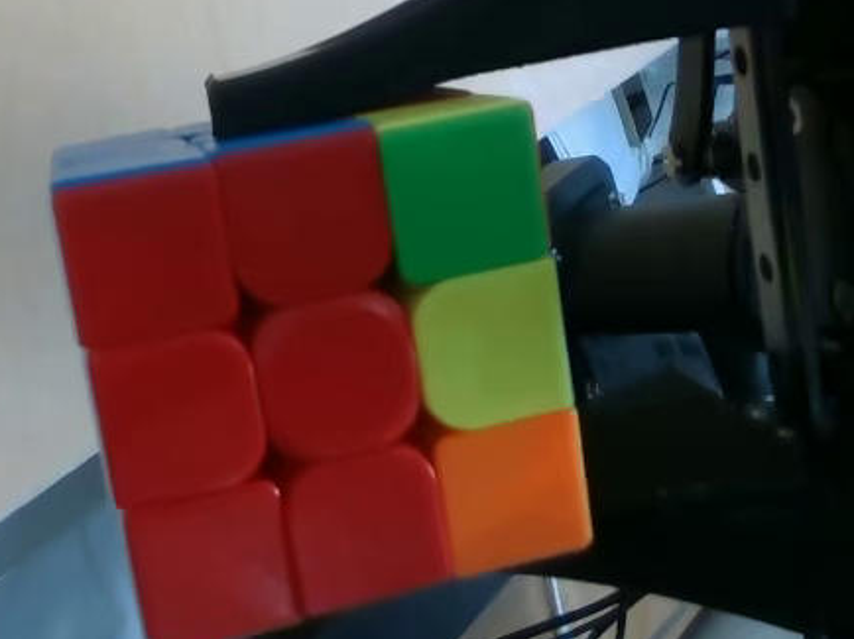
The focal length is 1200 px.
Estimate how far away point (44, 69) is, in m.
0.438
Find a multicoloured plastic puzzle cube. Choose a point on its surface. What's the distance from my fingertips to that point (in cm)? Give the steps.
Where the fingertips would meet: pixel (331, 538), depth ≈ 12.0 cm
Multicoloured plastic puzzle cube: pixel (317, 311), depth ≈ 13.6 cm
Ahead = object depth - fingertip depth = 13.6 - 12.0 = 1.6 cm
Right of the fingertips ≈ -0.1 cm
Down from the fingertips ≈ -2.2 cm
Total distance = sqrt(ahead^2 + right^2 + down^2) = sqrt(1.6^2 + (-0.1)^2 + (-2.2)^2) = 2.7 cm
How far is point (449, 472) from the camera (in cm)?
14.2
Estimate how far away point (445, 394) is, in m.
0.140
